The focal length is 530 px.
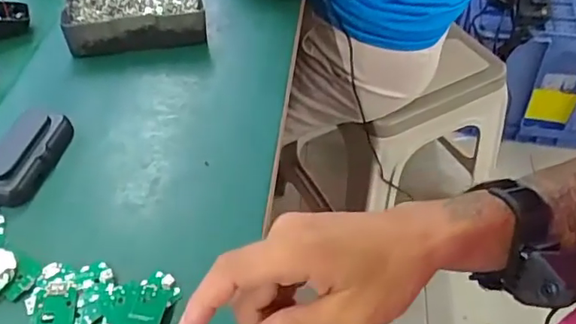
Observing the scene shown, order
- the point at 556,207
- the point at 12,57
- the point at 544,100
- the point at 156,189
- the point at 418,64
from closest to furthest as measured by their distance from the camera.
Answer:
the point at 556,207, the point at 156,189, the point at 12,57, the point at 418,64, the point at 544,100

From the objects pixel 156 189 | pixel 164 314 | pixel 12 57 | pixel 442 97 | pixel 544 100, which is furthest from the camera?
pixel 544 100

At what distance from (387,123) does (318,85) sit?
143mm

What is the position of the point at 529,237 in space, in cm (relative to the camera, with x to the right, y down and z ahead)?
(16.1, 5.0, 35.7)

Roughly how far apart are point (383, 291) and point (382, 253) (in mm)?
19

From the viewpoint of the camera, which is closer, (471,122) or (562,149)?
(471,122)

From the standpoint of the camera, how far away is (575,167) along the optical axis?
0.418 m

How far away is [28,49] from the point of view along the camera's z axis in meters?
0.646

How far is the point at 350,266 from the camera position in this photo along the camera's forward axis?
10.73 inches

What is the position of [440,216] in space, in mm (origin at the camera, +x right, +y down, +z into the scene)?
(93, 33, 326)

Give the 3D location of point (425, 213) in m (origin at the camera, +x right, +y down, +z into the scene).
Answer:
(0.085, 0.031, 0.329)

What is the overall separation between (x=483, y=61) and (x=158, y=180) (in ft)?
2.331

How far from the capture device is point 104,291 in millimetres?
422

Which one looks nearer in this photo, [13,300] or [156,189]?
[13,300]

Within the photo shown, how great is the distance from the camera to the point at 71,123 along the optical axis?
0.536m

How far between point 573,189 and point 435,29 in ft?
1.507

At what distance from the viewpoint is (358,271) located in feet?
0.899

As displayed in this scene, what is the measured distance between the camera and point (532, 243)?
1.163ft

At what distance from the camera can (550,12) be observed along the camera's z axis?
126.5 centimetres

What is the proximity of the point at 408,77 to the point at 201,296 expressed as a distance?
0.645m

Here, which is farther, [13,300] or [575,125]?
[575,125]

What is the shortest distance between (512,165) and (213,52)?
1091mm

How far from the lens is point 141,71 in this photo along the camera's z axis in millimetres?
612
